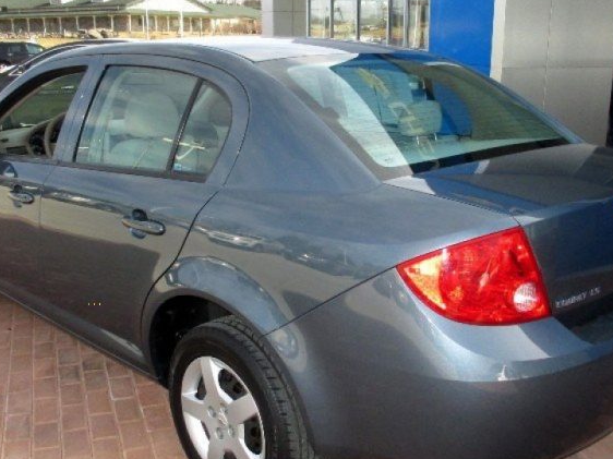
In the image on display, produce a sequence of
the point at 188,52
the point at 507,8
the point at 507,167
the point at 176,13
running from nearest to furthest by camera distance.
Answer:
the point at 507,167
the point at 188,52
the point at 507,8
the point at 176,13

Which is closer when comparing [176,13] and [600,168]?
[600,168]

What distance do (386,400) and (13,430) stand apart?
6.55 ft

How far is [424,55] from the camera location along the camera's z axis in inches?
136

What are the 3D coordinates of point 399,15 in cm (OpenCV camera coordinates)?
(150, -344, 1186)

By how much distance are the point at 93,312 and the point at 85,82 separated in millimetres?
1064

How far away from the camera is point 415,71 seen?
10.4 feet

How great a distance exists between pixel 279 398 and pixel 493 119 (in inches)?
57.7

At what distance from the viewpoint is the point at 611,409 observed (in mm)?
2294

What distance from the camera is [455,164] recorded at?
2.53m

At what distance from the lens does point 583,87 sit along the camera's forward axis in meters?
8.95

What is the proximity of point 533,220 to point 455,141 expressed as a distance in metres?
0.70

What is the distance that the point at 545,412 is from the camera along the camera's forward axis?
2096 mm

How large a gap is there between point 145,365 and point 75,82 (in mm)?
1426

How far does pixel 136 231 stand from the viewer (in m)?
2.86

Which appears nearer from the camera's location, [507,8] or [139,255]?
[139,255]

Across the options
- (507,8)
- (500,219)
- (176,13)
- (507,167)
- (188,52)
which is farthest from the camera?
(176,13)

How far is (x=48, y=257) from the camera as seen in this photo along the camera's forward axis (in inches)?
135

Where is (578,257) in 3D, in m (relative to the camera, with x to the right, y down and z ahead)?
(0.82, 0.09, 2.21)

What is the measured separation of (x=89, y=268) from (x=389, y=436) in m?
1.59

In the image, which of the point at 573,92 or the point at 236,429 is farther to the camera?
the point at 573,92

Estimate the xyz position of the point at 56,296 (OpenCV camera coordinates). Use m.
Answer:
(-1.20, 0.32, 3.49)

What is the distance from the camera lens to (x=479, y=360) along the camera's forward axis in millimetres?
2024
